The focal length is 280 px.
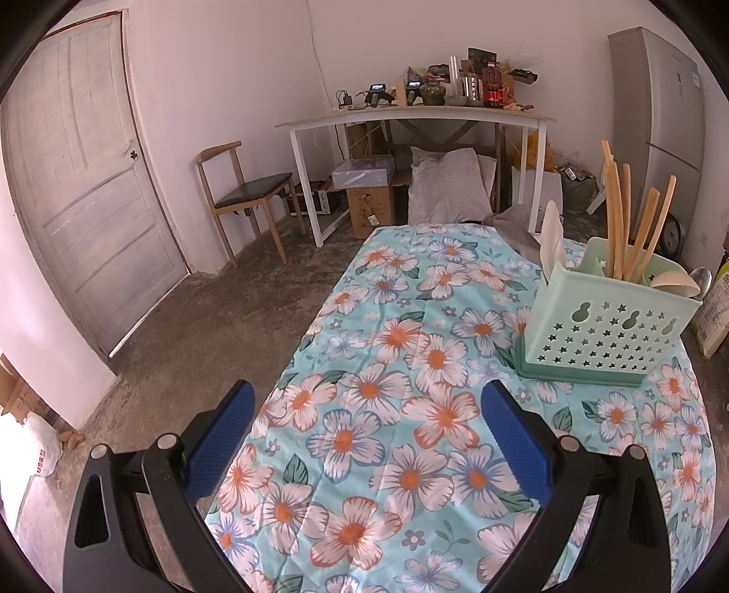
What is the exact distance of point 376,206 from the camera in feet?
4.492

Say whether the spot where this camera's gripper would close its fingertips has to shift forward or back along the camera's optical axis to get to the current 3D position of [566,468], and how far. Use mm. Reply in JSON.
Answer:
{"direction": "back", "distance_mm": 82}

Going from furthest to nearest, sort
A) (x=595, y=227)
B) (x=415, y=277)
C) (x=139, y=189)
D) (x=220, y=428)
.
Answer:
(x=595, y=227) → (x=139, y=189) → (x=415, y=277) → (x=220, y=428)

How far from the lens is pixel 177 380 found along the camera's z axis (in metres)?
0.915

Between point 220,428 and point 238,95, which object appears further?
point 238,95

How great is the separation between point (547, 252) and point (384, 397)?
18.4 centimetres

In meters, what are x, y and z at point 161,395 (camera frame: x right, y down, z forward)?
(-0.803, 0.348, 0.859)

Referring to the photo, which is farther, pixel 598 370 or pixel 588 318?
pixel 598 370

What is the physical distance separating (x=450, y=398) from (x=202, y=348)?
1104mm

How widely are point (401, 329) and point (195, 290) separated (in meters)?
1.469

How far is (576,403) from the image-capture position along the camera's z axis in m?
0.209

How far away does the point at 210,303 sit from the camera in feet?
4.141

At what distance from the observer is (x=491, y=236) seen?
41.0cm

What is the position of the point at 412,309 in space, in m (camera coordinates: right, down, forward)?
(0.055, 0.002, 0.325)

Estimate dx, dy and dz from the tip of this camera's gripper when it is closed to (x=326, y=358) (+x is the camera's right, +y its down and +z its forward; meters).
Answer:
(-0.040, 0.020, 0.166)

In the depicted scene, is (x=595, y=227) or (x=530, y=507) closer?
(x=530, y=507)

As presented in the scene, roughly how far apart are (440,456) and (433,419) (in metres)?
0.034

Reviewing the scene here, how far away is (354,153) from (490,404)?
6.283 ft

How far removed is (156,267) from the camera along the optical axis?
128.6cm

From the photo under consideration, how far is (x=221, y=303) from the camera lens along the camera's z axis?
1.249 m

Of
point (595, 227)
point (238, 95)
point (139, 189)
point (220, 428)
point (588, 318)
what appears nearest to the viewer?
point (220, 428)

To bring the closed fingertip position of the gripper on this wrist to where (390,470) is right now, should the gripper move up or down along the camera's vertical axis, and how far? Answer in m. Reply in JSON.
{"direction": "down", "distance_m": 0.094}

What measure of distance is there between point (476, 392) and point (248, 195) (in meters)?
1.334

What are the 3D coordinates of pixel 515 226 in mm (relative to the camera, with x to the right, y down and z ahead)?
(137, -73, 222)

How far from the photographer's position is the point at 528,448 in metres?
0.063

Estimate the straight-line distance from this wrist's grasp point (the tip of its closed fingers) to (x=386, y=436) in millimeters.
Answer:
116

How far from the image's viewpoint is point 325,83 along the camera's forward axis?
6.066ft
